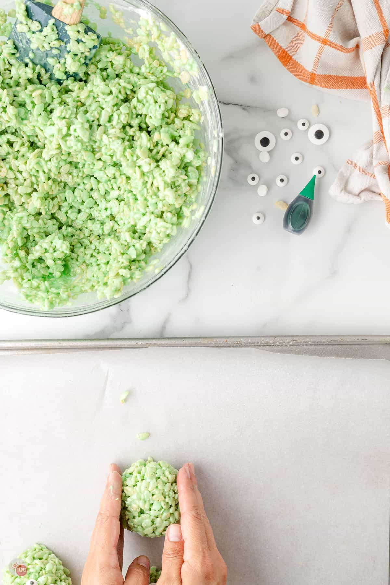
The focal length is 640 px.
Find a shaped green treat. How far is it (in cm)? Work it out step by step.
Pixel: (149, 498)
Opposite edges: (148, 536), (151, 457)
Span in the image = √((151 − 148)² + (536 − 457)²) = 79 px
True span ≈ 7.2 cm
Depth = focal length × true span / span in the image = 640 × 7.2 / 79 = 58.3 cm
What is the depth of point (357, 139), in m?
0.615
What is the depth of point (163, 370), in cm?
61.6
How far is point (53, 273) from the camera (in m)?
0.562
